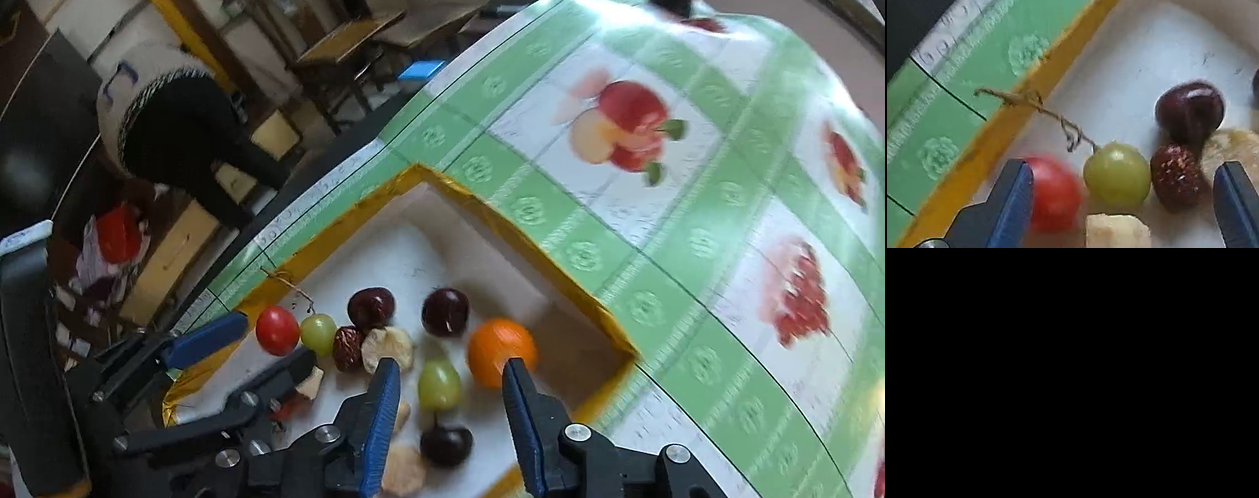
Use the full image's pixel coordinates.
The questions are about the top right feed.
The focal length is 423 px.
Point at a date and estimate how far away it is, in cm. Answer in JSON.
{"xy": [1179, 179], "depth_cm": 16.5}
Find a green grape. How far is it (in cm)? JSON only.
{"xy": [1117, 175], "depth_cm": 16.2}
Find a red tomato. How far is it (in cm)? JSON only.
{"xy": [1052, 193], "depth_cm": 15.6}
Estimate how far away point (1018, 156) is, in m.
0.19
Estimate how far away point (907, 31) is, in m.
0.22
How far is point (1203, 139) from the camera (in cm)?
17.6
